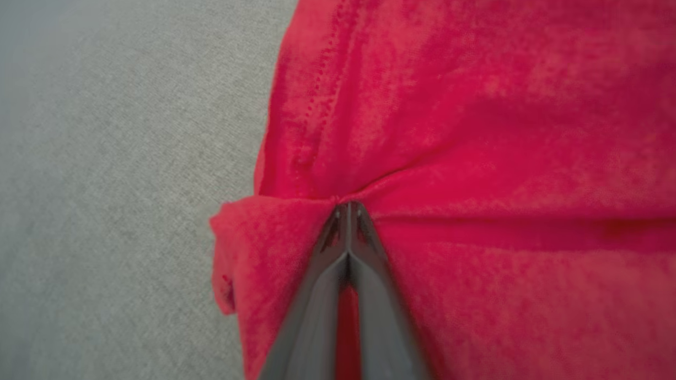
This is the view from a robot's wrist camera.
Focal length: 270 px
### Camera-to-pixel (49, 27) range? (in cm)
27.0 cm

### Estimate, in the real 3D scene, the distance from pixel (325, 269) to pixel (247, 88). (in cm)
11.8 cm

### Quick one: pixel (127, 150) or pixel (167, 245), which is farther out from the camera?
Pixel (127, 150)

### 10 cm — is pixel (325, 269) closer than that to the camera?
Yep

### Tell me which of pixel (247, 88) and pixel (191, 233) is more distant from the lens.
Pixel (247, 88)

### At what distance from the camera does pixel (164, 38) appear? (in cm)
19.2 cm

